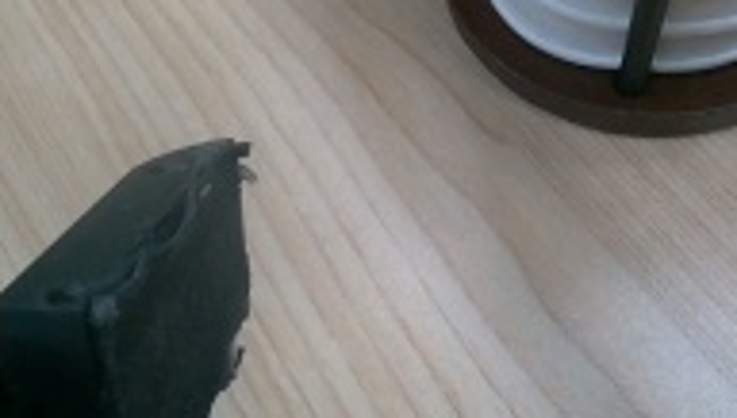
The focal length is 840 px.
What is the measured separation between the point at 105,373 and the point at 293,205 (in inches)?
5.31

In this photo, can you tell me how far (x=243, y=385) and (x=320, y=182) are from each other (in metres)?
0.049

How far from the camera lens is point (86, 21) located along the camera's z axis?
0.773 feet

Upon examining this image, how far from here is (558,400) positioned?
172 mm

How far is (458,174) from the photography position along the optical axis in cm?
19.6

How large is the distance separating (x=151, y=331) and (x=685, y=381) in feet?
0.420

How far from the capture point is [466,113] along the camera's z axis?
0.663ft

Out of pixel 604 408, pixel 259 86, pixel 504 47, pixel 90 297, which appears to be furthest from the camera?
pixel 259 86

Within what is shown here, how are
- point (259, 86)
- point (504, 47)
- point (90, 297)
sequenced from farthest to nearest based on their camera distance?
point (259, 86)
point (504, 47)
point (90, 297)

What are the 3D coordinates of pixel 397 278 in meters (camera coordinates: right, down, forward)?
(0.007, 0.015, 0.190)

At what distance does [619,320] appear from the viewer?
0.176m

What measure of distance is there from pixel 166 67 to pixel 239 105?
0.081ft

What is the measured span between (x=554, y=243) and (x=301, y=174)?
0.063 metres

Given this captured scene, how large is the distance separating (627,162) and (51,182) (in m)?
0.141

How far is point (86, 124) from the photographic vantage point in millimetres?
222

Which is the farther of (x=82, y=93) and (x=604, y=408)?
(x=82, y=93)

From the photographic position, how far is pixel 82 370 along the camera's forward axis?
67 mm

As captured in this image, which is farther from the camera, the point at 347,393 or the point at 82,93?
the point at 82,93

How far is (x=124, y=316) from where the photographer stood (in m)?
0.069

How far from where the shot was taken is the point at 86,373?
0.067 metres

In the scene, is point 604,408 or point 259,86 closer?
point 604,408

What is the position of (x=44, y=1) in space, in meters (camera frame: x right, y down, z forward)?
(-0.089, -0.058, 0.241)

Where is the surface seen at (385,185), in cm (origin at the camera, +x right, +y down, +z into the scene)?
(0.5, -0.6, 19.9)
